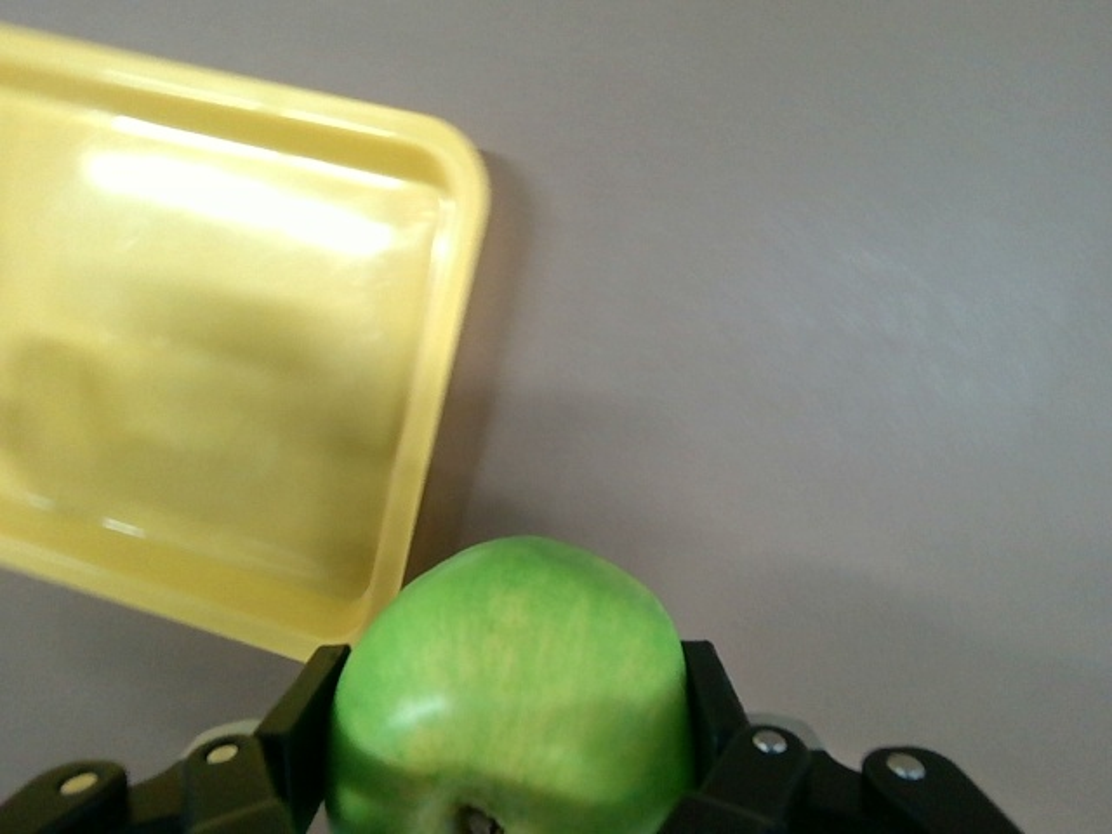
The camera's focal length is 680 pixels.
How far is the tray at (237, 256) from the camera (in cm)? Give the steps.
Actual size ≈ 26.1 cm
Opposite edges: (139, 606), (252, 79)
Apparent size = √((252 - 139)² + (606 - 79)²) = 539 px
Depth = focal length × actual size / apparent size = 680 × 26.1 / 539 = 32.9 cm
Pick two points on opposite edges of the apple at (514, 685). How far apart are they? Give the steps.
Actual size ≈ 6.6 cm
Opposite edges: (339, 685), (685, 685)
Apparent size = 685 - 339 = 346 px
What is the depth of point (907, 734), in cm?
31.5
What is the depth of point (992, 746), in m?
0.310
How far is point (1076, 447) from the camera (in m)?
0.293
